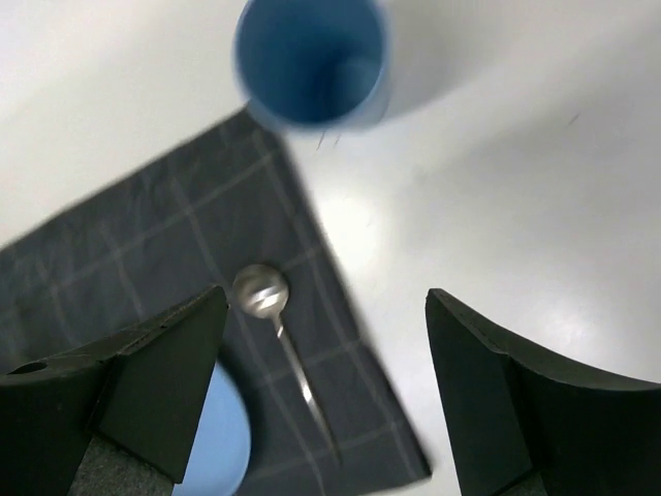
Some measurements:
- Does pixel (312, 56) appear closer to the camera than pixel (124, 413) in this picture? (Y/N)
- N
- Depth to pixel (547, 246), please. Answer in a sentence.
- It's roughly 32.0 cm from the lens.
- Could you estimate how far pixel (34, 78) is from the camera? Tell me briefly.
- Close to 40.7 cm.
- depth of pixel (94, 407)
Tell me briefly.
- 7.2 cm, roughly.
